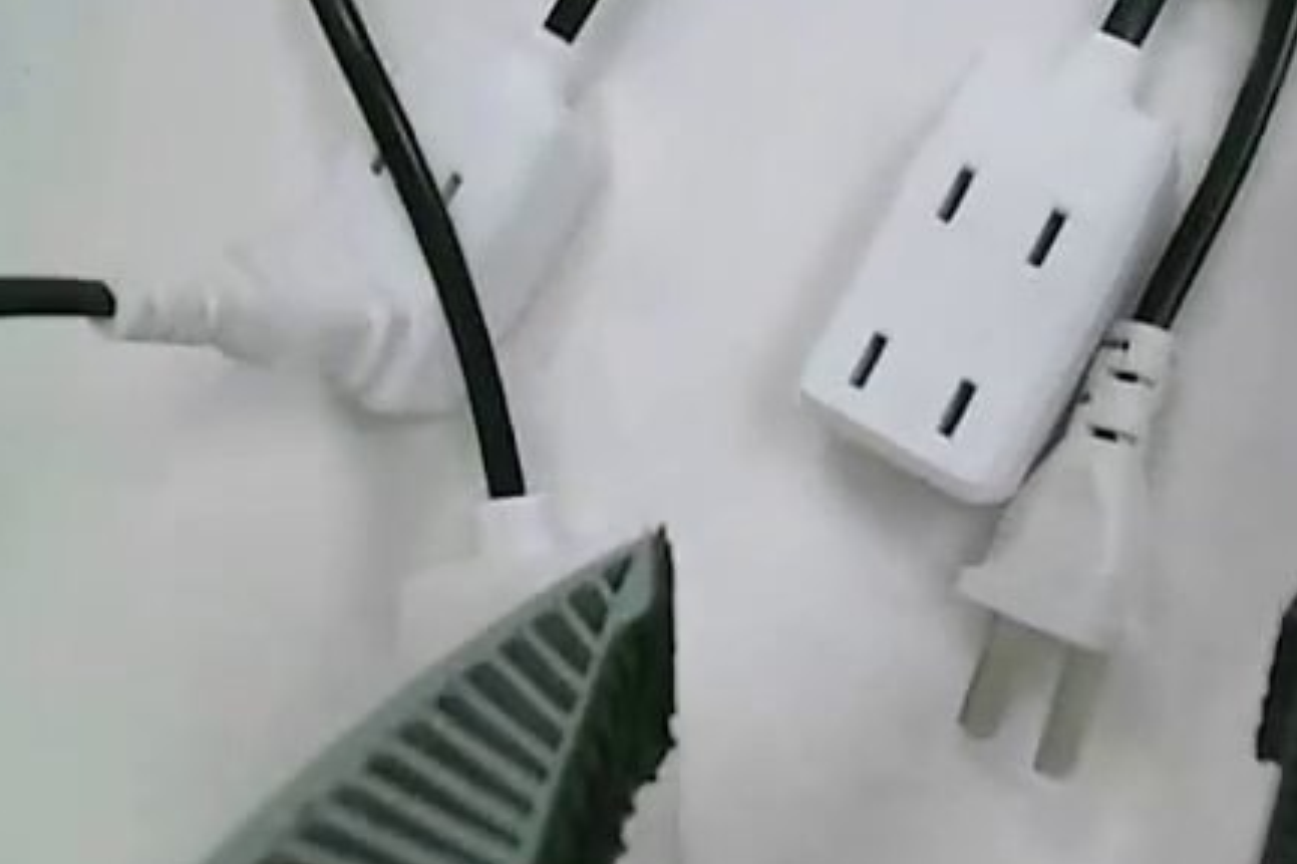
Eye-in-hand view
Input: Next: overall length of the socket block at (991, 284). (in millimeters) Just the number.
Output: 53
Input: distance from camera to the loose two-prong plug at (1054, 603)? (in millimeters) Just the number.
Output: 152
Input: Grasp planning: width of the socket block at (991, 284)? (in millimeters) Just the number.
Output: 28
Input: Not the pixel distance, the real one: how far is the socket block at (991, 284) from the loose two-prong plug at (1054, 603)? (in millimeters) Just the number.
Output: 36
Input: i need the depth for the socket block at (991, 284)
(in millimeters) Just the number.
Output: 153
